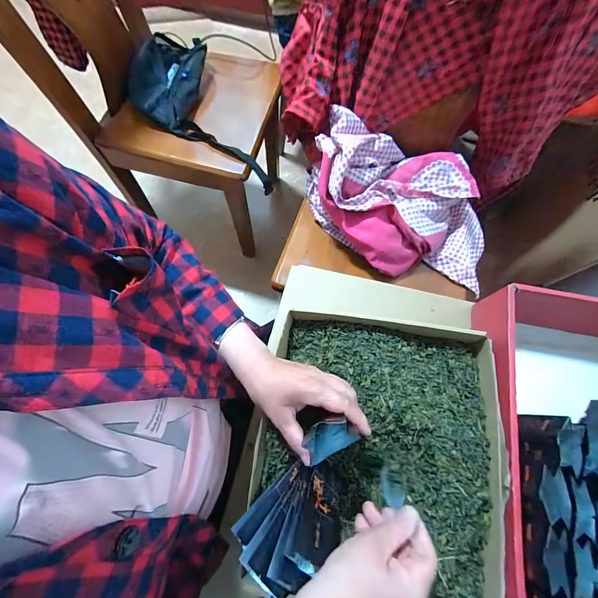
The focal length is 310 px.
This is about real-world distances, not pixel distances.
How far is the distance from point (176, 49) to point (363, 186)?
69.5 centimetres

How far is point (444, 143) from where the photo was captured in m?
0.754

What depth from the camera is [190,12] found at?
68.97 inches

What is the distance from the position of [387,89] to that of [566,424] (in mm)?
625

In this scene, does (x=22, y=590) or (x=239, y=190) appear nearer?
(x=22, y=590)

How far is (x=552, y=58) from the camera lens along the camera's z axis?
0.494 meters

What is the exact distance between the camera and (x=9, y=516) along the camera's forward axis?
0.542 feet

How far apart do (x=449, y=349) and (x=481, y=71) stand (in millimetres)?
495

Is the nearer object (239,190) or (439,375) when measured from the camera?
(439,375)

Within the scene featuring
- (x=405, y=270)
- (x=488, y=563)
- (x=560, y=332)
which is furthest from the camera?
(x=405, y=270)

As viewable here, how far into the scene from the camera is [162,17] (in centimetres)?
183.6

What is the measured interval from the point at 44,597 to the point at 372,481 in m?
0.338

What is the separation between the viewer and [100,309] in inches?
8.27

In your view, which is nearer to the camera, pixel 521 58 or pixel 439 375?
pixel 439 375

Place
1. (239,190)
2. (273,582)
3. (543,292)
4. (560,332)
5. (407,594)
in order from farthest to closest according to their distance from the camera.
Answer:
(239,190) → (560,332) → (543,292) → (273,582) → (407,594)

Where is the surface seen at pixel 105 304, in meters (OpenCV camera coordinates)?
(-0.135, 0.004, 0.215)

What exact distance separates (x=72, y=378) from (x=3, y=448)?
0.141 feet

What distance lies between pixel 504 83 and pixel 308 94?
358mm

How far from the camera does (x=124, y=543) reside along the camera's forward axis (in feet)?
0.699

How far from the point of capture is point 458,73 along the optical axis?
0.565 metres

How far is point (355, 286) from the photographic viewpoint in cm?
53.3

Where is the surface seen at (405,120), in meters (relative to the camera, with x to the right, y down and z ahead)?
(0.224, -0.377, 0.654)

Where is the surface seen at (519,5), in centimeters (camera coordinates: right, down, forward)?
(32.5, -43.3, 45.7)
